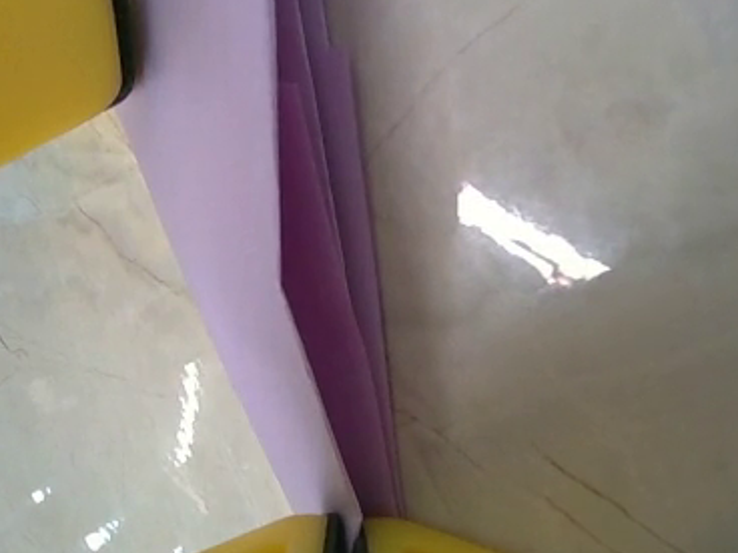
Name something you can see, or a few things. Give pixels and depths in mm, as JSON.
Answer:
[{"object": "stacked layers", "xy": [315, 237], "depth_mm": 80}]

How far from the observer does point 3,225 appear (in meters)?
0.140

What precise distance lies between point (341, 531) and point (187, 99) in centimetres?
5.2

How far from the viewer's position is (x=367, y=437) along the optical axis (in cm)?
8.5

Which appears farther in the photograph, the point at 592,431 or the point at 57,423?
the point at 57,423

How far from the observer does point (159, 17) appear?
0.086 m

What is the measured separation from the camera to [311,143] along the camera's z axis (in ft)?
0.250

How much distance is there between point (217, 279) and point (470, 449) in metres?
0.037

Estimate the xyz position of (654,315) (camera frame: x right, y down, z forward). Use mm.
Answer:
(22, 3, 61)

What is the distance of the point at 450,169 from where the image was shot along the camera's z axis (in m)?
0.070

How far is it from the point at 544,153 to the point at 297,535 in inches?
1.86

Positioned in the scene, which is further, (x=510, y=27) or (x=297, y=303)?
(x=297, y=303)

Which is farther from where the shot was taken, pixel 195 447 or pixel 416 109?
pixel 195 447

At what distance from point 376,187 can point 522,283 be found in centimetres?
1.7

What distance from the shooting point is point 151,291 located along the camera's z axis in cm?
11.1

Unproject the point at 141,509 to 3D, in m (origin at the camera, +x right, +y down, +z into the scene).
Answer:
(-0.040, 0.041, 0.137)

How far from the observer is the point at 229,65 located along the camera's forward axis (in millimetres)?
80

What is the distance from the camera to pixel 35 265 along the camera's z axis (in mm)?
135
